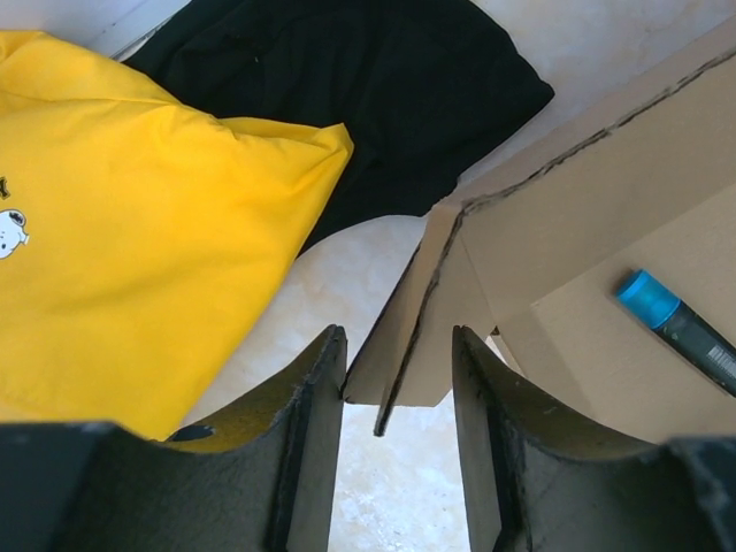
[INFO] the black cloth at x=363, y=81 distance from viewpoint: 34.3 cm.
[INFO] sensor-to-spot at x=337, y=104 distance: 34.5 cm.
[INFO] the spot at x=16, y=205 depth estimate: 33.9 cm.
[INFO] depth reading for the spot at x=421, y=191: 34.3 cm.
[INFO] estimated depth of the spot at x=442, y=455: 35.3 cm.
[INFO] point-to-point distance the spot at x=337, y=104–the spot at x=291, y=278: 12.8 cm.
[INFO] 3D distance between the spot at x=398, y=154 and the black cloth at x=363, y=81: 5.6 cm.
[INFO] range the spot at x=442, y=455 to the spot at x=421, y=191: 18.8 cm.
